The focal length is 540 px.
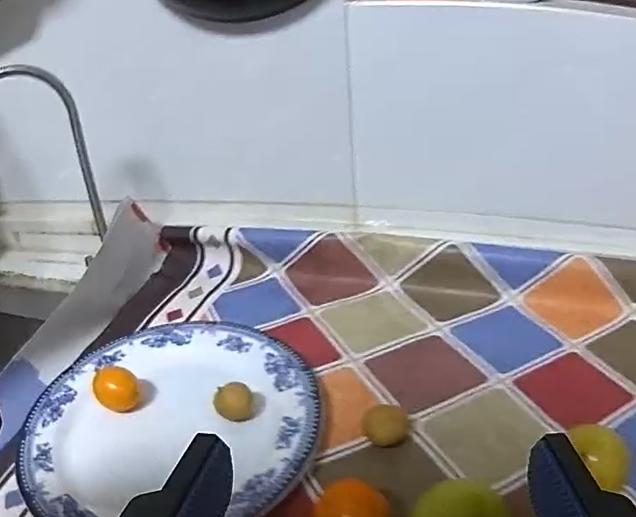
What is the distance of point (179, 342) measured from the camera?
0.424m

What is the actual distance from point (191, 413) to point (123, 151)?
1.032 ft

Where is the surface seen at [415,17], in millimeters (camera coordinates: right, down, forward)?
(73, -194, 398)

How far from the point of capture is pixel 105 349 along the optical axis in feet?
1.369

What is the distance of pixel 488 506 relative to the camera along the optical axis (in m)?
0.226

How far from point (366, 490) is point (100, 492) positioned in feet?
0.563

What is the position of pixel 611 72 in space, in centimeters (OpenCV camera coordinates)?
(22.8, -15.3, 36.5)

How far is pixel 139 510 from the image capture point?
0.085 m

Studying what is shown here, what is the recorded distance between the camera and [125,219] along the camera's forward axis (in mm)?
497

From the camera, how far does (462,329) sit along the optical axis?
417 mm

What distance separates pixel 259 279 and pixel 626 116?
36.1 cm

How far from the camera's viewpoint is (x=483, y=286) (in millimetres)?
447

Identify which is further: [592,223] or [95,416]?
[592,223]

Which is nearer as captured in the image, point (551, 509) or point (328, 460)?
point (551, 509)

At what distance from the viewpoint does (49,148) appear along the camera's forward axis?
0.579 metres

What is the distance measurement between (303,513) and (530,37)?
37.5cm

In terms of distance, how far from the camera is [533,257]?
0.431m

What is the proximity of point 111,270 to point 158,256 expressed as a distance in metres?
0.068

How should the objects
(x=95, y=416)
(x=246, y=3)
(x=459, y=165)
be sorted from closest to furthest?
(x=95, y=416)
(x=246, y=3)
(x=459, y=165)

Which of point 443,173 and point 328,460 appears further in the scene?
point 443,173

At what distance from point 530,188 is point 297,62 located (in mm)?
228

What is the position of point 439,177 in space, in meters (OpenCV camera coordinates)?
(0.104, -0.071, 0.458)

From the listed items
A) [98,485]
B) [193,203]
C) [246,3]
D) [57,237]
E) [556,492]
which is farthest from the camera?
[57,237]
